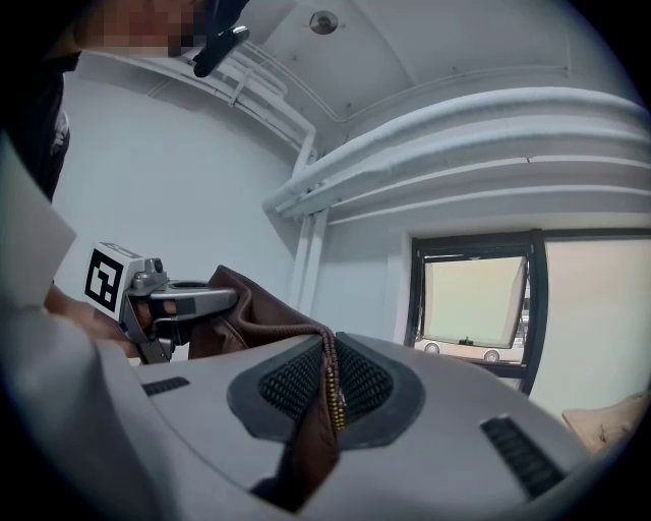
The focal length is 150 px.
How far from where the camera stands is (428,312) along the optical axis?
1156 mm

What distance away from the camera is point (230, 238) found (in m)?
1.178

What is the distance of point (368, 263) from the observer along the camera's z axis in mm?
1113

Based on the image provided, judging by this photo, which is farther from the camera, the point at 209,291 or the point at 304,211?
the point at 304,211

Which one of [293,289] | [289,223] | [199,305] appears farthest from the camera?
[289,223]

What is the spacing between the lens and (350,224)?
4.352 ft

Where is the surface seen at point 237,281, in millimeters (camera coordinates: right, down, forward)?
(-113, 27, 173)

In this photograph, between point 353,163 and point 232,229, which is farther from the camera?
point 232,229

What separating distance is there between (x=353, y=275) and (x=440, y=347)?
0.992m

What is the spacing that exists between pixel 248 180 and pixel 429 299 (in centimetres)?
197.4

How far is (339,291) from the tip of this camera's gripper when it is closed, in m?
1.159

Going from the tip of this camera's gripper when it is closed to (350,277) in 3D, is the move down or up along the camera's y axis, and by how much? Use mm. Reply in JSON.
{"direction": "down", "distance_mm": 89}

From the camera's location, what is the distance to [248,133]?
123.6cm

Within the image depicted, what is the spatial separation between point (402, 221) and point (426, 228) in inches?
6.85

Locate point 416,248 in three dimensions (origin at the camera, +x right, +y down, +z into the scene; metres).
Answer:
(0.694, -0.083, 1.118)

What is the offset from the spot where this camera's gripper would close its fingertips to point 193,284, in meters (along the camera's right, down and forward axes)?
(-0.196, -0.015, 0.080)

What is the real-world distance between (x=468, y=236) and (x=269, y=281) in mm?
1712

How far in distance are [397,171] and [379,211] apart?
1.377 feet

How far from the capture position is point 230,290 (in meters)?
0.160

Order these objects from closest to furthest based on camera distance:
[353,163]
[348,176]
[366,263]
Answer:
[353,163] < [348,176] < [366,263]

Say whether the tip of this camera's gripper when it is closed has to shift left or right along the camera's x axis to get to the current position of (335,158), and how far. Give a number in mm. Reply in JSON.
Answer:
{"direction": "right", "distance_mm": 42}

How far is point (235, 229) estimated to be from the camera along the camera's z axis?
120.8 centimetres

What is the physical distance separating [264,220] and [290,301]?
2.677ft

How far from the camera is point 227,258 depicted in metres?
1.154

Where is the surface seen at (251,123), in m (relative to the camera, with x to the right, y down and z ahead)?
(-0.838, -1.479, 1.243)

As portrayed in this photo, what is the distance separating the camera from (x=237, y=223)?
1.223 meters
